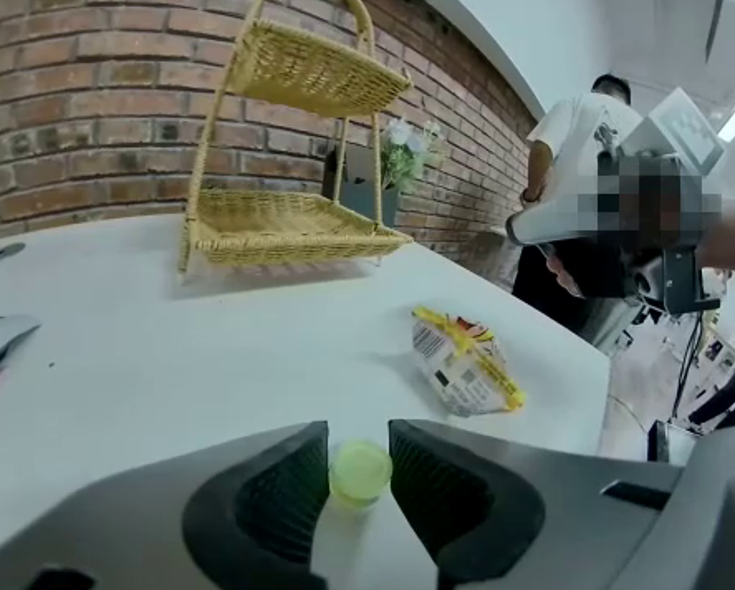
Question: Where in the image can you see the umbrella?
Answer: I don't see the umbrella anywhere in the frame.

Question: Is there a white bench in view? True or false?
Answer: True.

Question: I'd like the distance from the camera to point (475,113). Tell me briefly.
Answer: 0.877 m or so.

